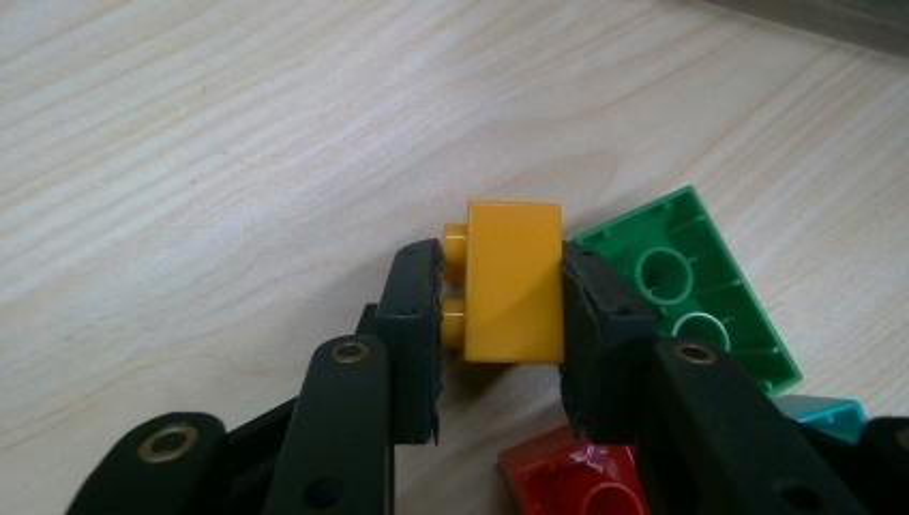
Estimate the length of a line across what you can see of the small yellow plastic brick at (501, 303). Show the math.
Actual size ≈ 3.0 cm
Edges: (501, 202), (501, 361)
Size in pixels = 361 - 202 = 159 px
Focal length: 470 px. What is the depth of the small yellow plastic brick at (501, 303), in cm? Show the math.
Distance = focal length · actual size / size in pixels = 470 · 3.0 / 159 = 8.9 cm
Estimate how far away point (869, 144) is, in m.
0.14
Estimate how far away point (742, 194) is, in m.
0.13
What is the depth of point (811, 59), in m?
0.14
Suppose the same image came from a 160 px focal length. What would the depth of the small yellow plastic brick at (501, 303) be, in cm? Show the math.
Distance = focal length · actual size / size in pixels = 160 · 3.0 / 159 = 3.0 cm
